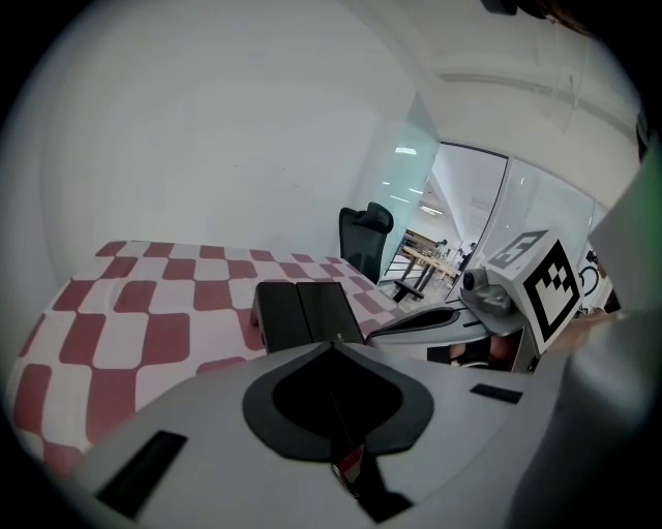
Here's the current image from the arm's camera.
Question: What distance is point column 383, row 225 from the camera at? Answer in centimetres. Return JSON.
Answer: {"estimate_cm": 108.6}

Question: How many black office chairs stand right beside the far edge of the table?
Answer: One

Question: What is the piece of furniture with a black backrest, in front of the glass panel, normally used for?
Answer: Sitting on

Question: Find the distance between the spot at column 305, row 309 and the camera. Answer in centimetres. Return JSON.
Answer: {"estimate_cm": 17.0}

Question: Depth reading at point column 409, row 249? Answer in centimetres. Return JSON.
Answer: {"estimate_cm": 267.3}

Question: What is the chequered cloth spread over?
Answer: A table

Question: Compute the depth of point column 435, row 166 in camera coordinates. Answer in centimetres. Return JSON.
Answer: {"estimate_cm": 195.9}

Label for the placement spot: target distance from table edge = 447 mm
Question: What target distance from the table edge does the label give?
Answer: 447 mm

